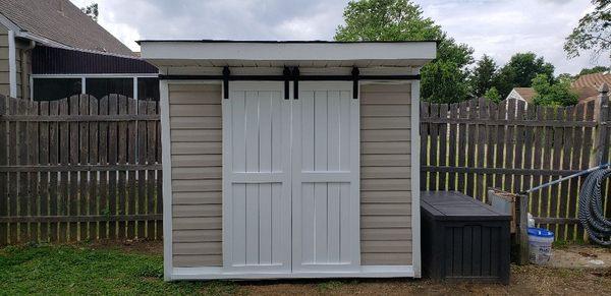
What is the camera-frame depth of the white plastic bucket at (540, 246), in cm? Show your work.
Edge pixels: (540, 227), (540, 264)
True span across the line of sight ≈ 36.6 cm
Span in pixels = 264 − 227 = 37 px
Focal length ≈ 430 px
Distance = focal length × true span / span in pixels = 430 × 36.6 / 37 = 425.4 cm
